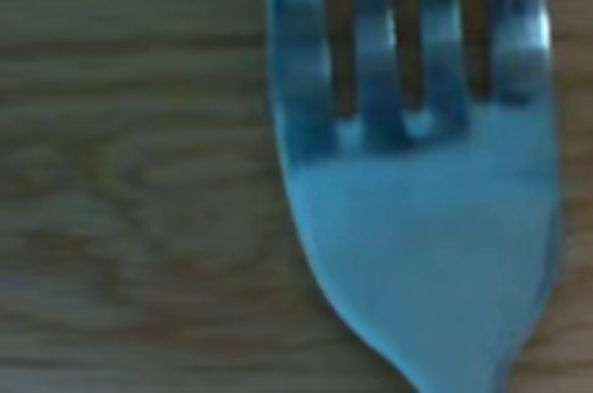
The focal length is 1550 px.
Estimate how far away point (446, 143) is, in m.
0.153
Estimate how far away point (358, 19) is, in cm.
15.5
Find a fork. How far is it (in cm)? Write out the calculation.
Pixel: (423, 218)
Opposite edges: (287, 196), (558, 174)
Apparent size = sqrt((558 - 287)^2 + (196 - 174)^2) = 272 px
True size: about 2.7 cm
Depth = focal length * true size / apparent size = 1550 * 2.7 / 272 = 15.4 cm
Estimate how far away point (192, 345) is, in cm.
15.2
